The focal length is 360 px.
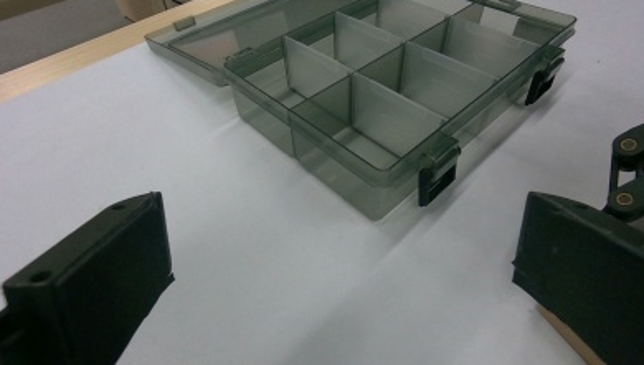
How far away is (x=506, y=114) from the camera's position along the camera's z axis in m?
0.24

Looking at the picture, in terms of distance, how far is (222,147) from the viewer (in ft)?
0.76

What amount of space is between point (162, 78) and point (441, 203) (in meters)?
0.24

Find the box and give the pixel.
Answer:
(336, 169)

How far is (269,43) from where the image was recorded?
0.23 meters

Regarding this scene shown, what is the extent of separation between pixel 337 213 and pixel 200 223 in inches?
2.92

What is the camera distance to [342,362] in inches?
5.74

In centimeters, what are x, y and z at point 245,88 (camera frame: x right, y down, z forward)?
(-4.5, -5.5, 20.7)

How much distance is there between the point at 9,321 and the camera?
2.17 inches

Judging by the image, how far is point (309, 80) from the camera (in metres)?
0.24

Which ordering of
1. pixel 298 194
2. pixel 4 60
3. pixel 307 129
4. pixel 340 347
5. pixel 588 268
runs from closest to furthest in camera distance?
pixel 588 268, pixel 340 347, pixel 307 129, pixel 298 194, pixel 4 60

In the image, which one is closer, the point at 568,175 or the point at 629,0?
the point at 568,175

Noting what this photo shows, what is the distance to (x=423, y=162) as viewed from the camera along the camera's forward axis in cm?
17.0

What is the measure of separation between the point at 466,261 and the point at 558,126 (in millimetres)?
128

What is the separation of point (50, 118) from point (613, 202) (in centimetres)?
33.9

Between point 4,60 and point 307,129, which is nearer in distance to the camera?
point 307,129

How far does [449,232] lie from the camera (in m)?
0.18

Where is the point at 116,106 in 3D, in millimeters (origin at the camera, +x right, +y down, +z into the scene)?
(-155, -57, 264)
